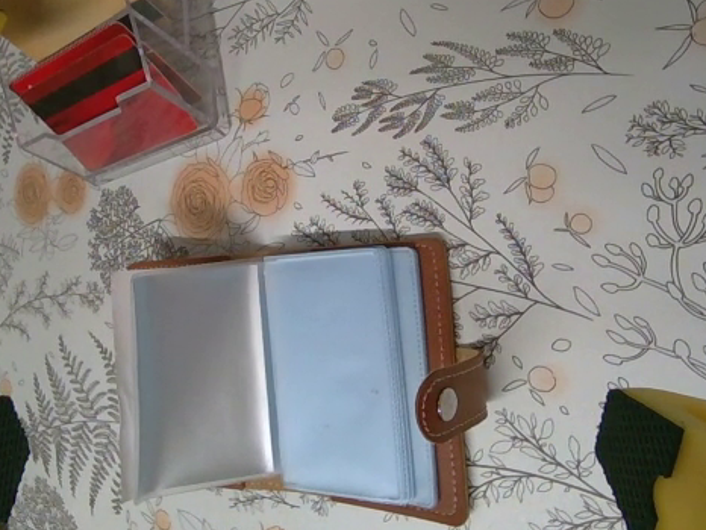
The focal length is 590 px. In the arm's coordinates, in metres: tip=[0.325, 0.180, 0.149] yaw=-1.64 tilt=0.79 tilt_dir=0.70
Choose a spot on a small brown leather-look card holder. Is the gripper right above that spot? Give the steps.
Small brown leather-look card holder: pixel (450, 395)
Spot straight below the gripper: (534, 324)
Gap right in the image ≈ -0.016 m
Gap up in the image ≈ -0.018 m
Image right, in the arm's axes = (cos(yaw), sin(yaw)) = (cos(-1.64), sin(-1.64)) = (-0.069, -0.998)
Image up, in the arm's axes = (-sin(yaw), cos(yaw)) = (0.998, -0.069)
Move = gap right × image right + gap up × image up = -0.016 × (-0.069, -0.998) + (-0.018) × (0.998, -0.069) = (-0.017, 0.017) m
Goal = tip + move = (0.325, 0.180) + (-0.017, 0.017) = (0.308, 0.197) m
Length of the move = √((-0.017)² + 0.017²) = 0.024 m
Lined up (within 0.02 m)? 0.024 ≥ 0.02, so no
